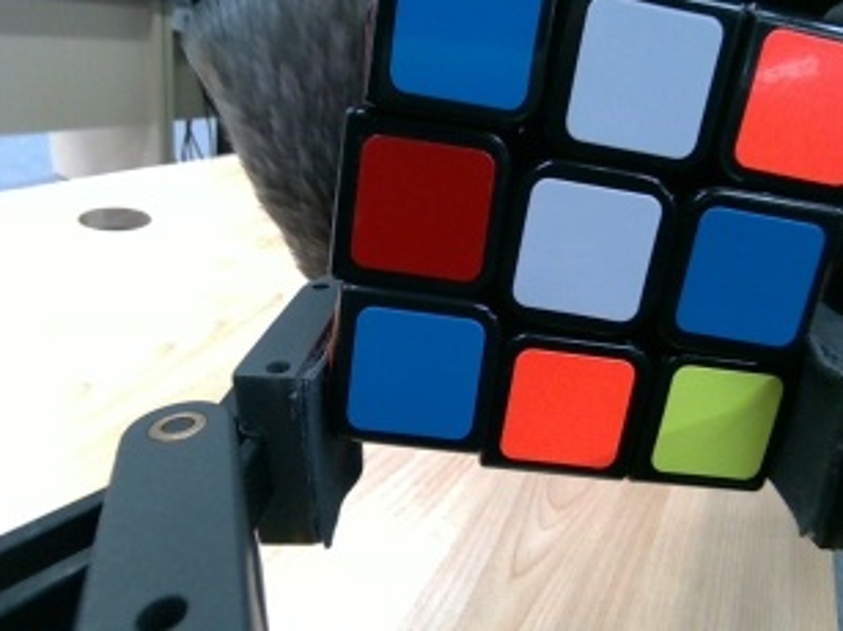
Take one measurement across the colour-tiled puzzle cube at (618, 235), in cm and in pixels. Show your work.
True size ≈ 6.2 cm
Edges: (342, 174), (819, 280)
Size in the image = √((819 − 342)² + (280 − 174)²) = 489 px
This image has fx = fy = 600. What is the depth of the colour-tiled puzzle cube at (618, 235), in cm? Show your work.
Depth = focal length × true size / size in the image = 600 × 6.2 / 489 = 7.6 cm
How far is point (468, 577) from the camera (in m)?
0.239
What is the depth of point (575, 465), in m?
0.084
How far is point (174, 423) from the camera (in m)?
0.074
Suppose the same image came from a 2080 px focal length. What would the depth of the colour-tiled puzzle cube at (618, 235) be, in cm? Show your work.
Depth = focal length × true size / size in the image = 2080 × 6.2 / 489 = 26.4 cm
